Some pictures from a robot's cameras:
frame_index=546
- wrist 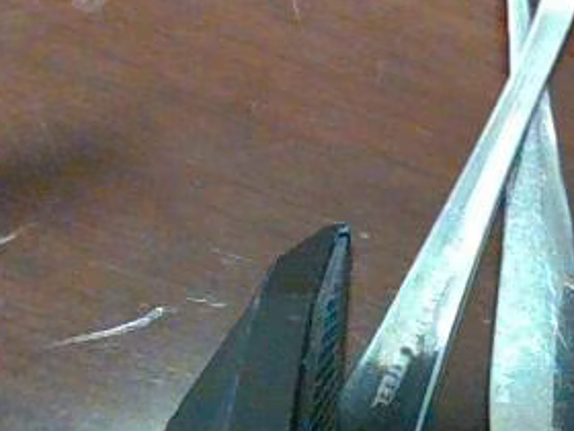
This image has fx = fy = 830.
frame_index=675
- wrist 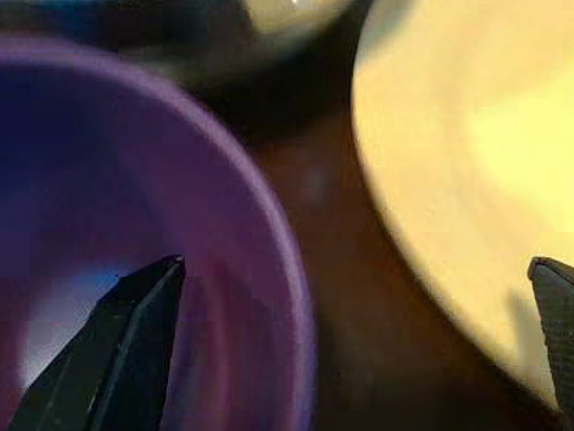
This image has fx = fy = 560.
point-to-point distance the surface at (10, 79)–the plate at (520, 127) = 145 millimetres
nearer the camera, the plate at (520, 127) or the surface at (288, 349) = the surface at (288, 349)
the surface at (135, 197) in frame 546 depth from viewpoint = 122 millimetres
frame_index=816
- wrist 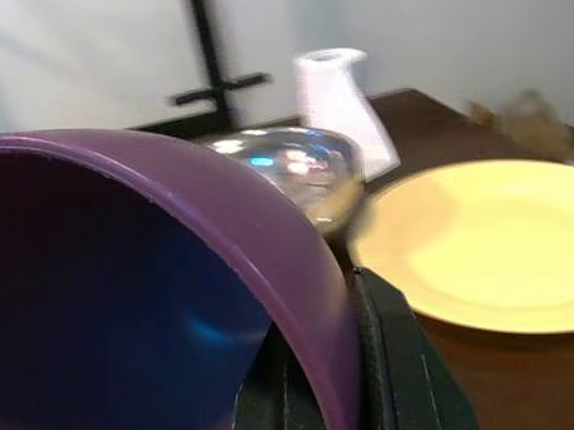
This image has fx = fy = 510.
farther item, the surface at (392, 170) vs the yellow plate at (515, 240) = the surface at (392, 170)
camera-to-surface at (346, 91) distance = 519 millimetres
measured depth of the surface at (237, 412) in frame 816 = 68 millimetres
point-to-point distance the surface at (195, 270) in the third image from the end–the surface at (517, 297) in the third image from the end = 44 millimetres
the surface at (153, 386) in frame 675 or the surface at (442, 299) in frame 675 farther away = the surface at (442, 299) in frame 675
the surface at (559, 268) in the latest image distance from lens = 323 millimetres
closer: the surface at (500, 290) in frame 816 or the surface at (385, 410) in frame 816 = the surface at (385, 410) in frame 816
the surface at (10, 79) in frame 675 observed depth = 114 millimetres
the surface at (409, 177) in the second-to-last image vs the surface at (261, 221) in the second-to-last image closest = the surface at (261, 221) in the second-to-last image
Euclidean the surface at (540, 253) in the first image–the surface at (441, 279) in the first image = 15 millimetres
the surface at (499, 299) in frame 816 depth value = 316 millimetres
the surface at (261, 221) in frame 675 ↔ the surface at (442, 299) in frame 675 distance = 62 millimetres
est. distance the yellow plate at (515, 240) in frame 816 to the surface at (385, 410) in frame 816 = 329 millimetres
